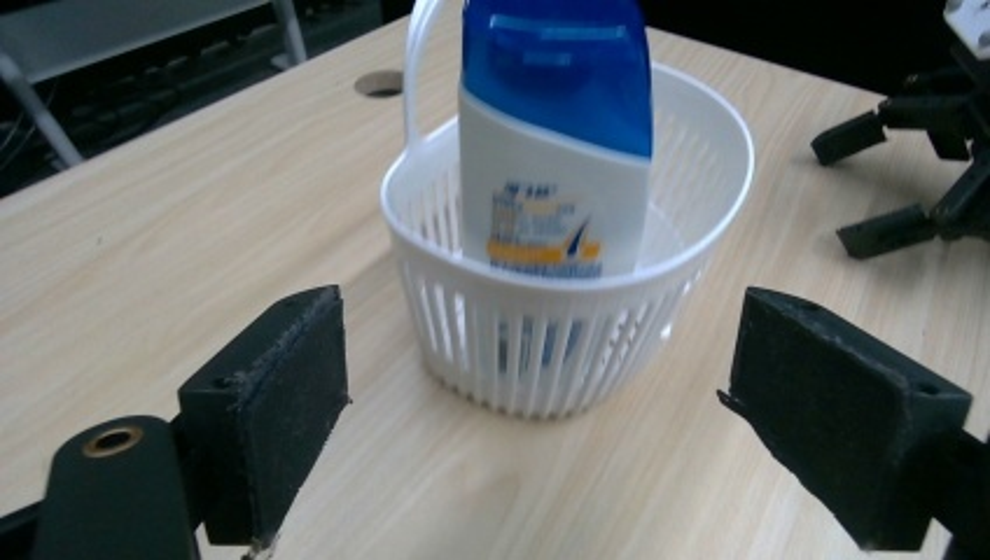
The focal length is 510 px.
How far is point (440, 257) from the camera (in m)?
0.160
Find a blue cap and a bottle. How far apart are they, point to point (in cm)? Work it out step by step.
Blue cap: pixel (554, 52), depth ≈ 11.9 cm
Bottle: pixel (554, 122), depth ≈ 12.9 cm
Difference across the image ≈ 1.4 cm
Depth difference = 12.9 - 11.9 = 1.0 cm
Total distance = √(difference across the image² + depth difference²) = √(1.4² + 1.0²) = 1.7 cm
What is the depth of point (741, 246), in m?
0.305
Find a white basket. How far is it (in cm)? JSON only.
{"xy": [533, 344], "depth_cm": 17.8}
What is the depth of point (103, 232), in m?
0.303
